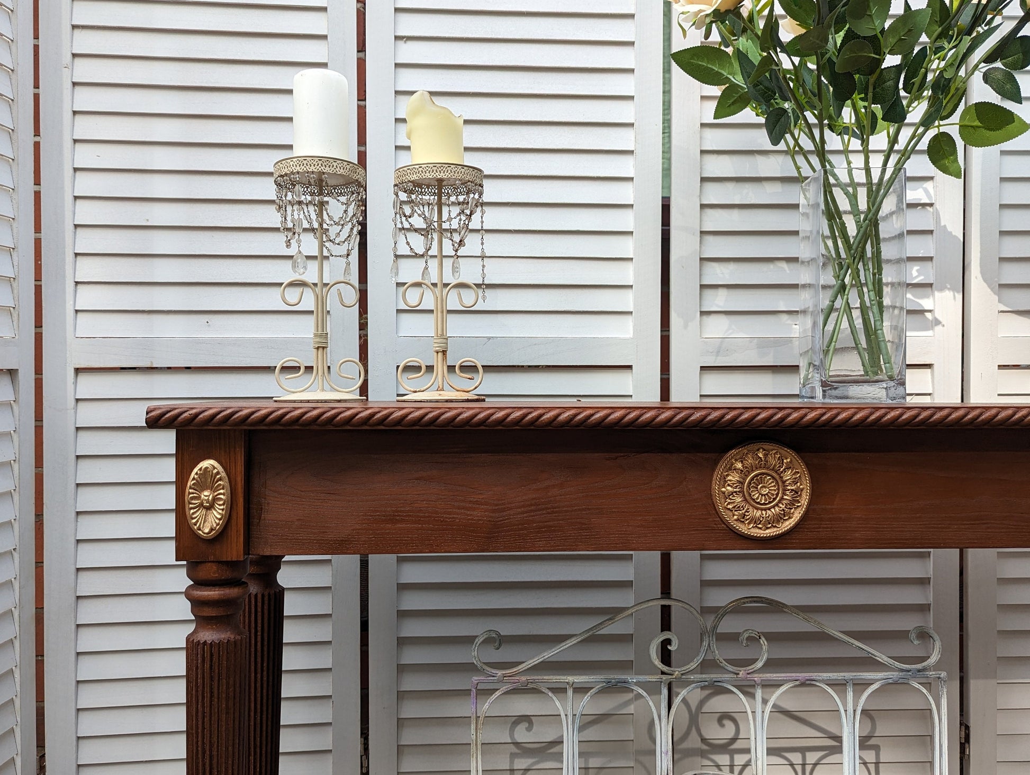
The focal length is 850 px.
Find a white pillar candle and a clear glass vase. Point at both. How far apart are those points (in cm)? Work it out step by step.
White pillar candle: pixel (321, 114), depth ~ 85.4 cm
Clear glass vase: pixel (852, 285), depth ~ 90.0 cm
Difference across the image ~ 57.7 cm
Depth difference = 90.0 - 85.4 = 4.6 cm
Straight-line distance = sqrt(difference across the image**2 + depth difference**2) = sqrt(57.7**2 + 4.6**2) = 57.9 cm
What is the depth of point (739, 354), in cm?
108.6
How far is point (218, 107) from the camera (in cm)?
106.0
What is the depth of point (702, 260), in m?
1.092
